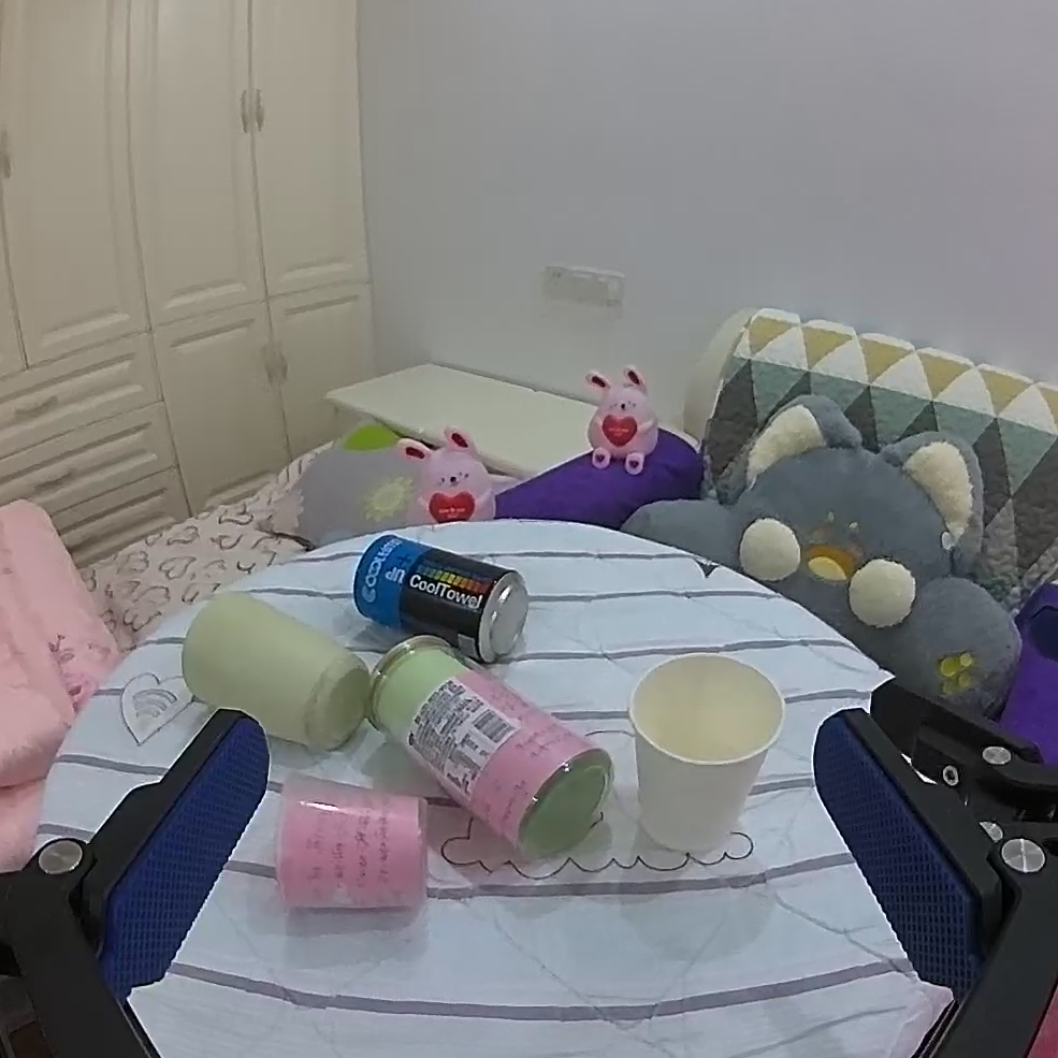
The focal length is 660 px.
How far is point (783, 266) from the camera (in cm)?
112.0
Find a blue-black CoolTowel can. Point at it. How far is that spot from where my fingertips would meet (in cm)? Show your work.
Where the fingertips would meet: pixel (535, 695), depth ~ 13.1 cm
Blue-black CoolTowel can: pixel (443, 598), depth ~ 42.1 cm
Forward = object depth - fingertip depth = 42.1 - 13.1 = 29.0 cm
Right of the fingertips ~ -6.0 cm
Down from the fingertips ~ 1.4 cm
Distance = sqrt(forward**2 + right**2 + down**2) = sqrt(29.0**2 + (-6.0)**2 + 1.4**2) = 29.6 cm
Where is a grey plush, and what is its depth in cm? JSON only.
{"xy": [863, 558], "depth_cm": 81.3}
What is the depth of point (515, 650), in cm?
44.9
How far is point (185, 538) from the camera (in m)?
1.404
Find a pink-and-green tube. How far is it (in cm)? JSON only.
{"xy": [493, 747], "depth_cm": 29.5}
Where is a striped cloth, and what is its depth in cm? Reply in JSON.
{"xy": [506, 1022], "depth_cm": 22.0}
